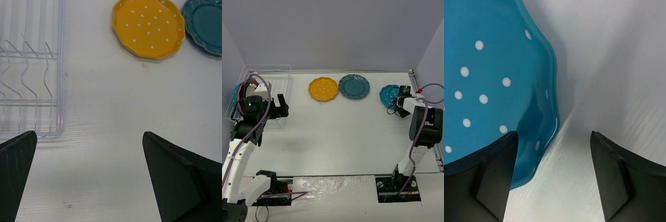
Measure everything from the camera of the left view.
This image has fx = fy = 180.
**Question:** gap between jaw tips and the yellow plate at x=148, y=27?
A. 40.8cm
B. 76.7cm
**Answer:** A.

